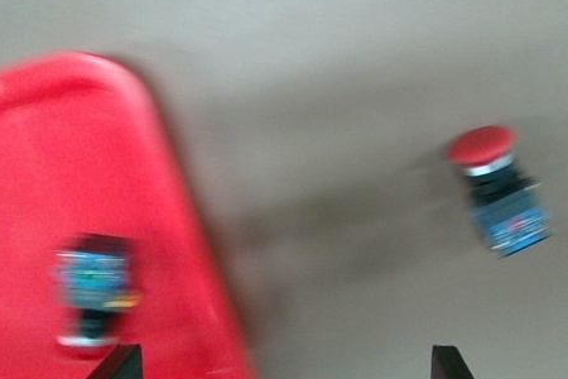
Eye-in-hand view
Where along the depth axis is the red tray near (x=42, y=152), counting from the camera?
30.8 centimetres

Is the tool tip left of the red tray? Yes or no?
no

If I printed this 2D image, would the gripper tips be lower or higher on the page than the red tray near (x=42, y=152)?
lower

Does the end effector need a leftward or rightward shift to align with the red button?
right

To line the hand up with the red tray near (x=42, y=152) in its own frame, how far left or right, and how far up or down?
16.5 centimetres to the left, 6.1 centimetres up

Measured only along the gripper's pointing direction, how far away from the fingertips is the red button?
14.8 centimetres

